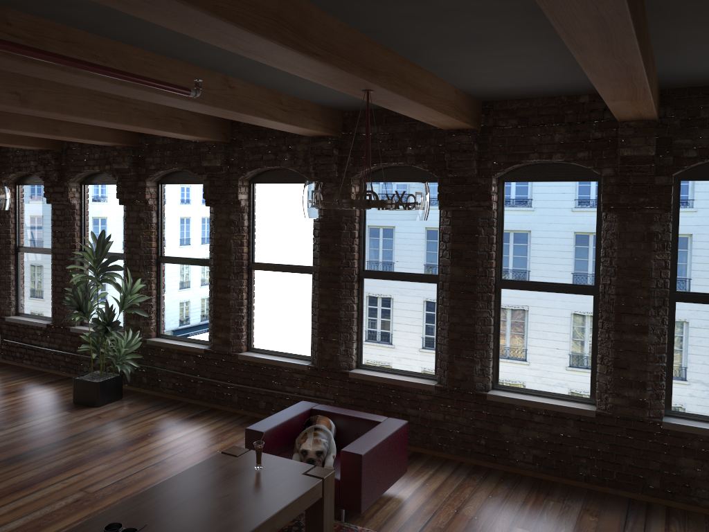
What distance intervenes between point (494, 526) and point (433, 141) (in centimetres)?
335

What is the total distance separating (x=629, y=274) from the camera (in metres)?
5.12

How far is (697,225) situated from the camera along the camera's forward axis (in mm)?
5052

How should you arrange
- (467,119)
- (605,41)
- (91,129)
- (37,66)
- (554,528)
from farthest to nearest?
(91,129) > (467,119) > (554,528) > (37,66) > (605,41)

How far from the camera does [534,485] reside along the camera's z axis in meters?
5.35

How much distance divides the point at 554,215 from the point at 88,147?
6.04m

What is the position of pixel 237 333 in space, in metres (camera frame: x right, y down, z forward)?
(-1.37, 1.12, 7.18)

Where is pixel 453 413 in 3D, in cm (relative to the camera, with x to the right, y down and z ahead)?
(95, 168, 589)

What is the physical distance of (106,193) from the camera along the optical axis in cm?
836

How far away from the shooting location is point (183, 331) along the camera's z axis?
25.4 ft

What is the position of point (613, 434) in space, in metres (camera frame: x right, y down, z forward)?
(2.21, 1.68, 5.23)

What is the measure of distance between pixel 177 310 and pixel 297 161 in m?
2.66

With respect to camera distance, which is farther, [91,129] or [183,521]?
[91,129]

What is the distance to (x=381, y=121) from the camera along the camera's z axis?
241 inches

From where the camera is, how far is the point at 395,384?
6169 millimetres

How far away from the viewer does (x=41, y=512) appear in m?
4.73

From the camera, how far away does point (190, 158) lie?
24.0 feet

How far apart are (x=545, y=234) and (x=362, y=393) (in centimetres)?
245

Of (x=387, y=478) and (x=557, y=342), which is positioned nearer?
(x=387, y=478)

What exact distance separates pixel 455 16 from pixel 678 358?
3.62 meters

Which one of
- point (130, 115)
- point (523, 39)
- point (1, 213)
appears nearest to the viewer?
point (523, 39)

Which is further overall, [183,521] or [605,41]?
[183,521]

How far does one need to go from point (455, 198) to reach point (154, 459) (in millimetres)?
3743
